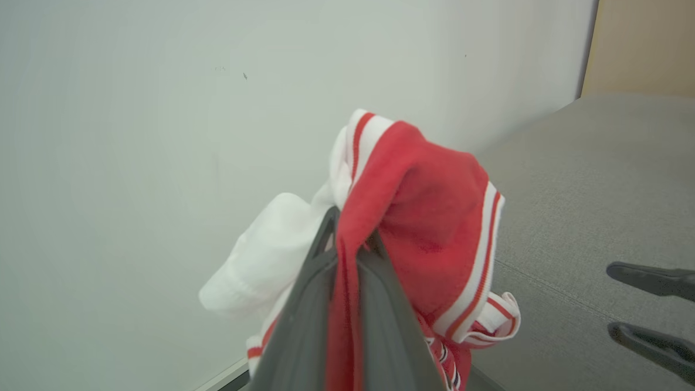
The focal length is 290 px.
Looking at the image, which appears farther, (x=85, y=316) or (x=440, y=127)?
(x=440, y=127)

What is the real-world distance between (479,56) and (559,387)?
74.0cm

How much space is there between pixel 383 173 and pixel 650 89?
140.6cm

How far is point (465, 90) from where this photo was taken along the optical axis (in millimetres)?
762

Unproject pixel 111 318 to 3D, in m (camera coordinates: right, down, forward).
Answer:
(-0.350, 0.182, 0.395)

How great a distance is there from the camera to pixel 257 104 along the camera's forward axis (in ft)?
1.463

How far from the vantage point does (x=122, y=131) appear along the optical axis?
34.9 cm

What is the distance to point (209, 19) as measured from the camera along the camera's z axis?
0.371 m

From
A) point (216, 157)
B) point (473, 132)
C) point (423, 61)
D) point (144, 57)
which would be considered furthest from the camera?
point (473, 132)

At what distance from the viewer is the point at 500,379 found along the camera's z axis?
423 millimetres

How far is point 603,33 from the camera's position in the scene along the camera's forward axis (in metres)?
1.012

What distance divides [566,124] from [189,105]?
0.900 m

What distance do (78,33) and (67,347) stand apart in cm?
41.6

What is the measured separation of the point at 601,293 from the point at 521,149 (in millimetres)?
412

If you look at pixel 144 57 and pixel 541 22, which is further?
pixel 541 22

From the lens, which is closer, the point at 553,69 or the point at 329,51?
the point at 329,51

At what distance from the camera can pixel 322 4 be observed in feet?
1.513

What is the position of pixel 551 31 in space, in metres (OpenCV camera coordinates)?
(0.695, -0.560, 0.955)

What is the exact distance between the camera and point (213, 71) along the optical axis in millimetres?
394

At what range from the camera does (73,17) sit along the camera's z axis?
290mm

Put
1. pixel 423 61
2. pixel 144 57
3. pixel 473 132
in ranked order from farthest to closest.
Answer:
1. pixel 473 132
2. pixel 423 61
3. pixel 144 57

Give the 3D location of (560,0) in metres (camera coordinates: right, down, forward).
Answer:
(0.705, -0.646, 0.922)

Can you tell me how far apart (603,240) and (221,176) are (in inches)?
21.86
